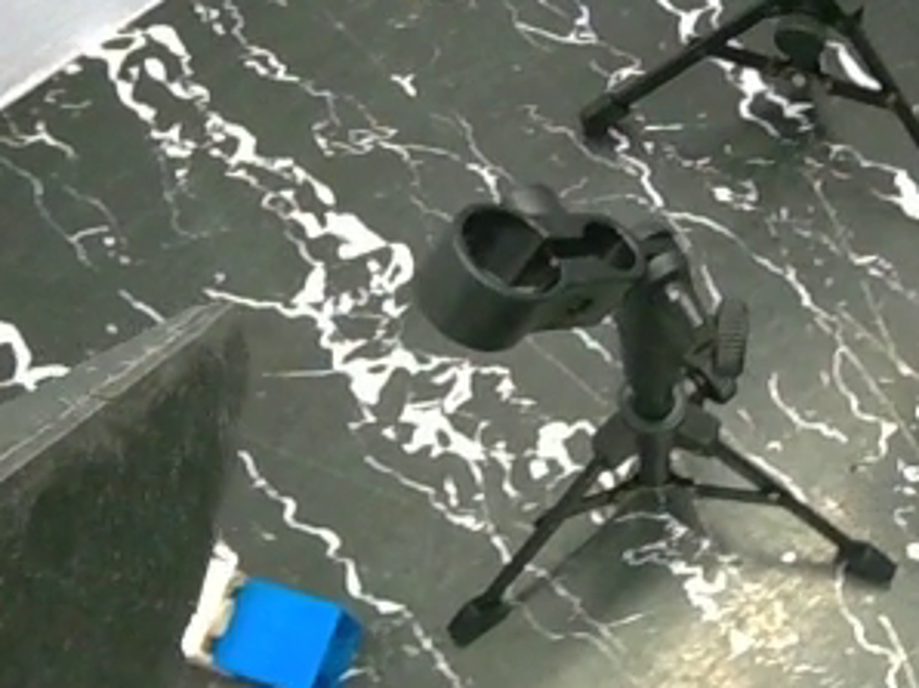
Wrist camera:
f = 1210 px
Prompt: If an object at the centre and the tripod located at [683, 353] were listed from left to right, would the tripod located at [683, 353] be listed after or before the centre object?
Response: After.

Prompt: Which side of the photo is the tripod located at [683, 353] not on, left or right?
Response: Left.

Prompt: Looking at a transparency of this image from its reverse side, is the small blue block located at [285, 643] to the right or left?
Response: Right.

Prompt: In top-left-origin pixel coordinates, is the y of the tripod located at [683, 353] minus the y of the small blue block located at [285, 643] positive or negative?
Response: Negative.

